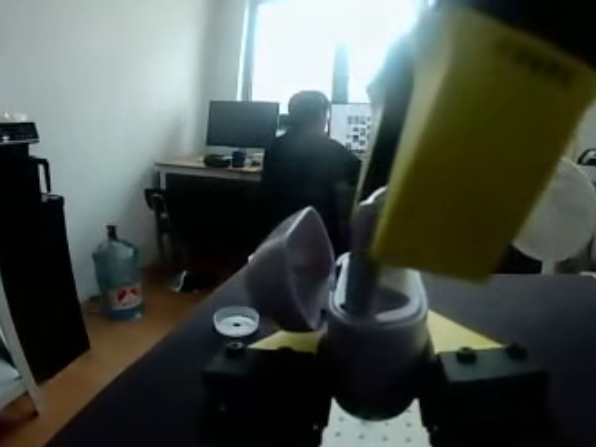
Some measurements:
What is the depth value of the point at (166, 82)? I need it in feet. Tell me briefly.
Close to 8.0 feet.
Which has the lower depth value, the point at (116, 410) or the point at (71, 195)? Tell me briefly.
Looks like the point at (116, 410).
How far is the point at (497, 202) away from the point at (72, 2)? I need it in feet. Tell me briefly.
Roughly 7.4 feet in a straight line.
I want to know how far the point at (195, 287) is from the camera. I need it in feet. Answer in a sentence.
I'd estimate 7.6 feet.
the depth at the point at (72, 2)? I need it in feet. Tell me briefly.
Around 5.0 feet.
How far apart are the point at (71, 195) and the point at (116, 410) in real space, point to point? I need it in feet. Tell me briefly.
Straight line: 6.2 feet.
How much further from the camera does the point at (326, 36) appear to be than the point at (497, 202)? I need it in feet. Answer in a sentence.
The gap is 8.5 feet.
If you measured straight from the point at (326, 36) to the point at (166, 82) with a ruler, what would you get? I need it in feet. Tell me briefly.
Close to 4.1 feet.
